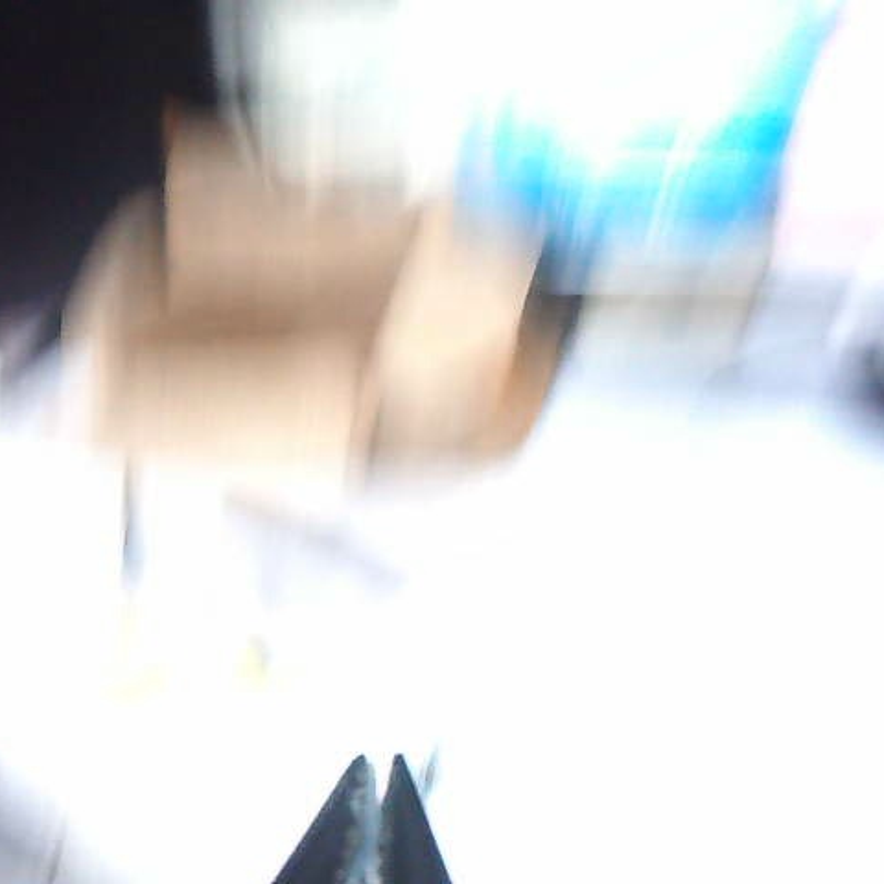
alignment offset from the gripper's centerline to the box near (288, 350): Left by 8 centimeters, down by 8 centimeters
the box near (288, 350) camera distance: 38 centimeters
